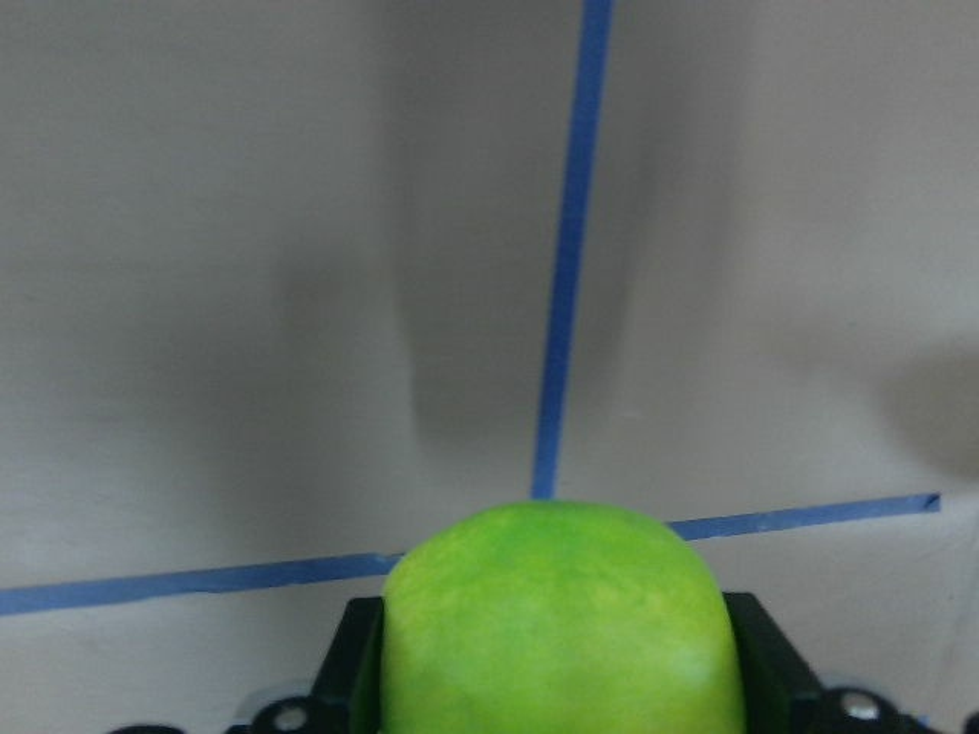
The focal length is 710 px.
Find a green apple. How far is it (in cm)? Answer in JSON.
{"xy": [545, 618], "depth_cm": 12.9}
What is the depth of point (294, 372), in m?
0.234
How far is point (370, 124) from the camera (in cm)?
21.6
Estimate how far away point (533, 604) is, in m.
0.130
